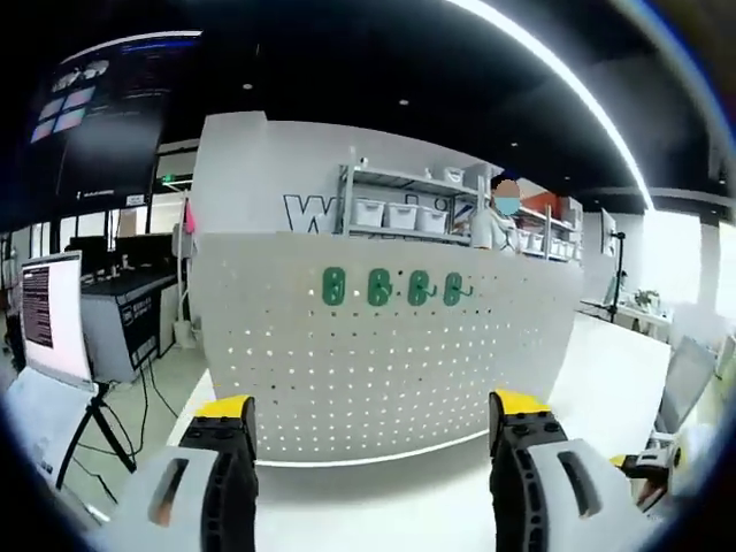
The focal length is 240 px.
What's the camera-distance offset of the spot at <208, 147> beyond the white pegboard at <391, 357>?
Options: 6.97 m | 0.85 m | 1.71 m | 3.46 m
1.71 m
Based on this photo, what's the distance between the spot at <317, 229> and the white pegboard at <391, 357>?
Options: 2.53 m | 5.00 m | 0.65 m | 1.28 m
2.53 m
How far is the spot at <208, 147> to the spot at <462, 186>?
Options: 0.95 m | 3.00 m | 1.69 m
3.00 m
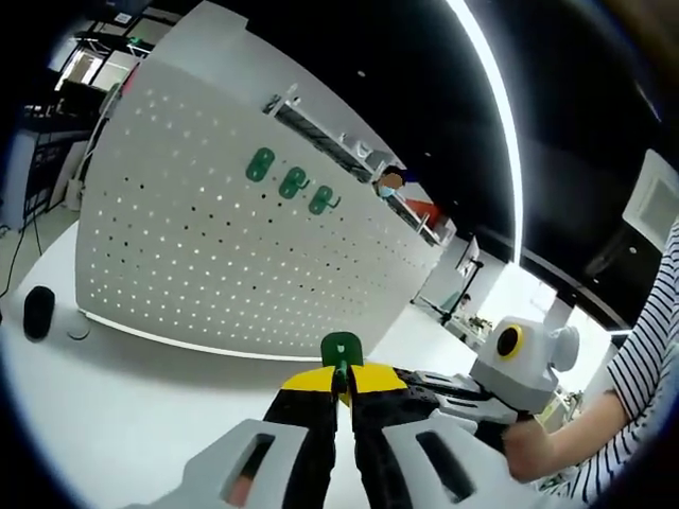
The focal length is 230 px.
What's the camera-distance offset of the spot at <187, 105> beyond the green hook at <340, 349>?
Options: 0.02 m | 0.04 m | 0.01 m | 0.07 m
0.04 m
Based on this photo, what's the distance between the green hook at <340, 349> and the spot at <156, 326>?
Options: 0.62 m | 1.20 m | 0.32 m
0.32 m
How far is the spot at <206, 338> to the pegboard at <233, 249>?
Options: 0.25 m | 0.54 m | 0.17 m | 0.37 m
0.17 m
